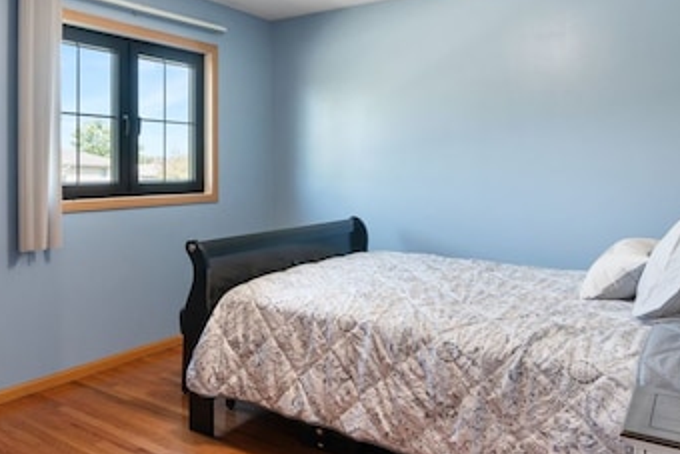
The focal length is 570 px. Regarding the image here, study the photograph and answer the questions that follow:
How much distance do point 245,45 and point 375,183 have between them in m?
1.51

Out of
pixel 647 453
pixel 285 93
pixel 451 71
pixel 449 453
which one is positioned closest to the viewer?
pixel 647 453

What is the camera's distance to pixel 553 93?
360cm

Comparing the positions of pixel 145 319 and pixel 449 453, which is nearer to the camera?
pixel 449 453

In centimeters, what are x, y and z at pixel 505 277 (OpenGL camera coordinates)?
(83, -24, -307)

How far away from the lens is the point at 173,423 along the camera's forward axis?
2747 millimetres

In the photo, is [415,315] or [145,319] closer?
[415,315]

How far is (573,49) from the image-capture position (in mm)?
3512

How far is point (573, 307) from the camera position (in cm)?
241

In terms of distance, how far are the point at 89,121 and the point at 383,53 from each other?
6.96ft

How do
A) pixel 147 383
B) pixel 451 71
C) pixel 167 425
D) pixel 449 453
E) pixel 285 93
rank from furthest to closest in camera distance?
1. pixel 285 93
2. pixel 451 71
3. pixel 147 383
4. pixel 167 425
5. pixel 449 453

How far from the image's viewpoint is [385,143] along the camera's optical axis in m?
4.20

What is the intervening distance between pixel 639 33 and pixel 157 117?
2.99m

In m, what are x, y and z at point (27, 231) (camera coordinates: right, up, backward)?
(-1.65, -0.02, -2.85)

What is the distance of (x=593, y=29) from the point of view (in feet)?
11.3

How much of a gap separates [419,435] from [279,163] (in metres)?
3.02

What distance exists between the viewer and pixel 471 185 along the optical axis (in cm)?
390

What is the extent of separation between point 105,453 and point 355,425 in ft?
3.62

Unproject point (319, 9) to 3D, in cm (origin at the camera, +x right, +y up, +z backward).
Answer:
(-18, 170, -433)

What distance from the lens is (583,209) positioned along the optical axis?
11.7 ft

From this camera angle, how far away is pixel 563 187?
11.9ft

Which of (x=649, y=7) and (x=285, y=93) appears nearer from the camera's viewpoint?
(x=649, y=7)

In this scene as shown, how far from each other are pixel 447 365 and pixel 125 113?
8.44 ft
